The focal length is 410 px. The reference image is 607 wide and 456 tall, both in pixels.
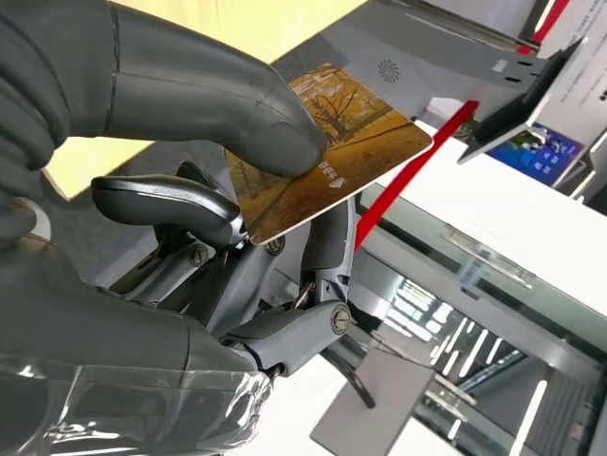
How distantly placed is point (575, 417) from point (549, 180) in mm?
5555

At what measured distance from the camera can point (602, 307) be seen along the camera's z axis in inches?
115.26

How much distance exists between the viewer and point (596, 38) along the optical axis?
21.574ft

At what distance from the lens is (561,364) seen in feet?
11.877

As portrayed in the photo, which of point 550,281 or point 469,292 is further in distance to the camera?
point 469,292

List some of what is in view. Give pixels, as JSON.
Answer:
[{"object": "ID card", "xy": [332, 152]}]

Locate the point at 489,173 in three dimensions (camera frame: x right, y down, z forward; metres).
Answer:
(1.681, -0.492, 3.631)

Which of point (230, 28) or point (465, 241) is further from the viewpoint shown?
point (465, 241)

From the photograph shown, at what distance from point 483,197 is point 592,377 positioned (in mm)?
1824

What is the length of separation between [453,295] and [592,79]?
18.594 feet

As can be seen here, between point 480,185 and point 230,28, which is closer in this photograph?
point 230,28

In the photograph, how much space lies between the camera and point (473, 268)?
11.466 ft

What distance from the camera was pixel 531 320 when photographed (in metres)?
3.542

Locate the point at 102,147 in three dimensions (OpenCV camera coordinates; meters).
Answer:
(-0.180, -0.072, 0.373)

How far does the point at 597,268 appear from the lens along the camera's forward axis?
3119mm

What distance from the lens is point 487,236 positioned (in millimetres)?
3221

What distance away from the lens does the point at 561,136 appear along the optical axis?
7.560 m

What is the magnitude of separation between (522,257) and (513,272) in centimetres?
13.8
